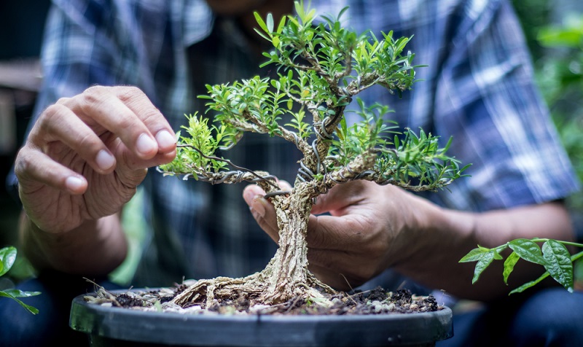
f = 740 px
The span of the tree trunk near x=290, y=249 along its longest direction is 8.2 cm.
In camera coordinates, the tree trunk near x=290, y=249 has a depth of 50.4 cm.
